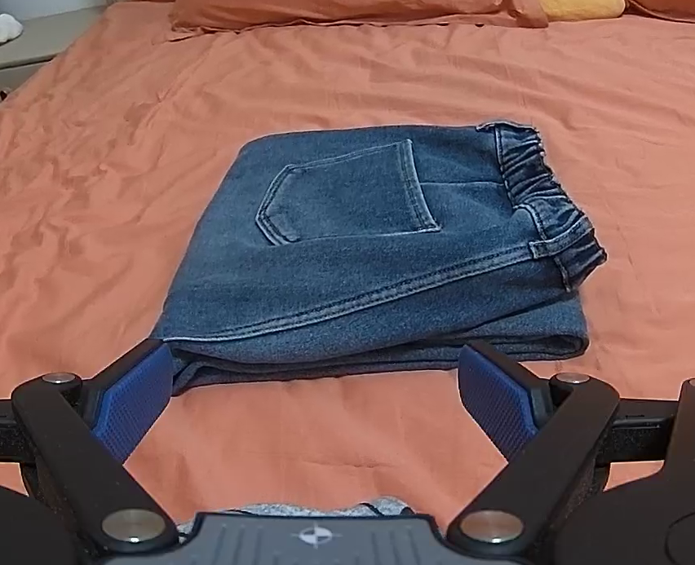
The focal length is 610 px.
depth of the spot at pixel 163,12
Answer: 111.1 cm
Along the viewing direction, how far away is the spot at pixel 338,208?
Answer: 46.4 cm
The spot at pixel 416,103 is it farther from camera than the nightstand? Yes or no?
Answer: no
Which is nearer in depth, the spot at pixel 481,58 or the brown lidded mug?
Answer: not found
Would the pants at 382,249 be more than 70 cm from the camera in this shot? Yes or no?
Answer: no
